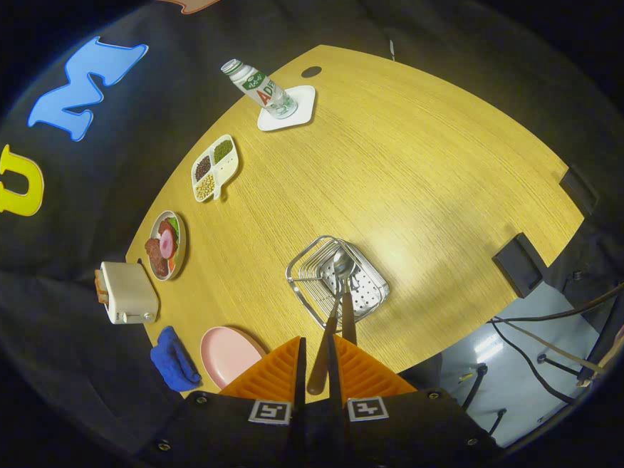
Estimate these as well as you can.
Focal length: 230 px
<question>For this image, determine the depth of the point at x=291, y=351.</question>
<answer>11.5 cm</answer>
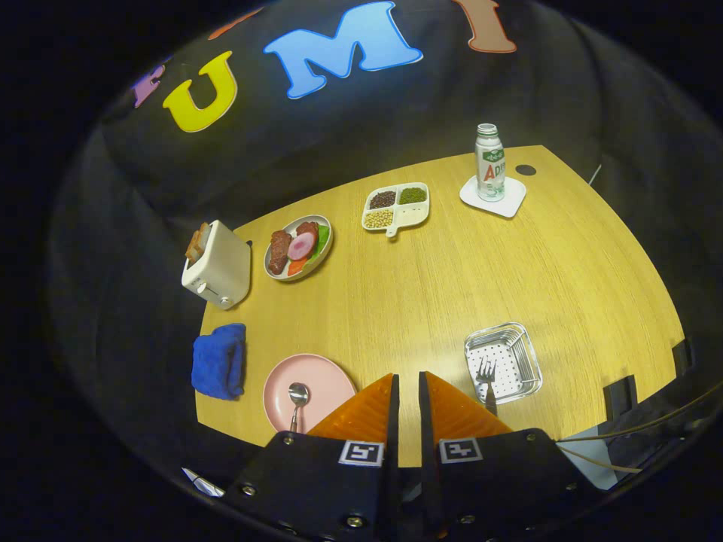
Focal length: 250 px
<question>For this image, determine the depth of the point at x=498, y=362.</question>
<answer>29.5 cm</answer>
